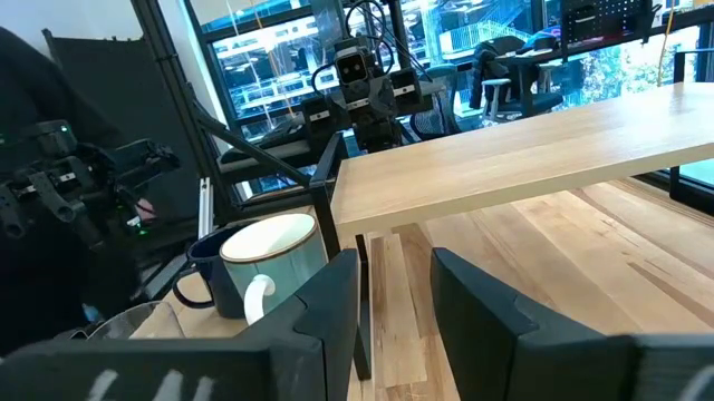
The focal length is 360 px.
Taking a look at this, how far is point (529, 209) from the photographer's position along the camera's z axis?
0.52 meters

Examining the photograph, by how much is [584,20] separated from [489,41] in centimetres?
133.9

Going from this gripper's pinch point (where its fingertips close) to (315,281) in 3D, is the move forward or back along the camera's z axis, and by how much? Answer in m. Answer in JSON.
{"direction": "back", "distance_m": 0.029}

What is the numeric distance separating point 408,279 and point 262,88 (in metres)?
3.62

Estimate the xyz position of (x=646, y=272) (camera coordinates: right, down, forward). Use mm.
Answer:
(275, 69, 349)

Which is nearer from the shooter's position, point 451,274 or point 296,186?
point 451,274

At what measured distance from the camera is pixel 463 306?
7.9cm

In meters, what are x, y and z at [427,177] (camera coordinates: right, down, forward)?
(0.054, -0.020, 0.306)

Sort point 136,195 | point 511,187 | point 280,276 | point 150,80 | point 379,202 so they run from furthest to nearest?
point 150,80, point 136,195, point 280,276, point 379,202, point 511,187

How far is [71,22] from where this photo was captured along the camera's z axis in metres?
2.94

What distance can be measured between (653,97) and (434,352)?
35.2 centimetres

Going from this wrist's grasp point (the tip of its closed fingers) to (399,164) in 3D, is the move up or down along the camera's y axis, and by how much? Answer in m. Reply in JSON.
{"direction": "up", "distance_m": 0.057}

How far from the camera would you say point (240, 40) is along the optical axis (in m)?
3.50

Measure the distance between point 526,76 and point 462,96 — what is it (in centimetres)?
77.2

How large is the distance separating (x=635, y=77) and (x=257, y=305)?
4020 mm

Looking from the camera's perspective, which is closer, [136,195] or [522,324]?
[522,324]

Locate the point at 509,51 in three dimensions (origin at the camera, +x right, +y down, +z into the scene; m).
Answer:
(1.296, -1.340, 3.208)

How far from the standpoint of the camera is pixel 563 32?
2.15 m

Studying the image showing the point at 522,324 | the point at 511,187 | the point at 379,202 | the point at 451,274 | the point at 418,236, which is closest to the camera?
the point at 522,324

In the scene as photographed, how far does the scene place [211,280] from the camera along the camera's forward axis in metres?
0.42

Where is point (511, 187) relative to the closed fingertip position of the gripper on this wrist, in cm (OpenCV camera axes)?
(9.1, -2.8, 13.9)

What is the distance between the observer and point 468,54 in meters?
3.52

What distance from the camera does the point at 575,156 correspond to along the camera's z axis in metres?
0.27

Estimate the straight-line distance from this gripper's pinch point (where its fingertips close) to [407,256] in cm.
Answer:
38.0

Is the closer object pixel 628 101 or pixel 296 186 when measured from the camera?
pixel 628 101

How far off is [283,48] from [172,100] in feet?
10.25

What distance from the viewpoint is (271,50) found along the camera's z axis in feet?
11.53
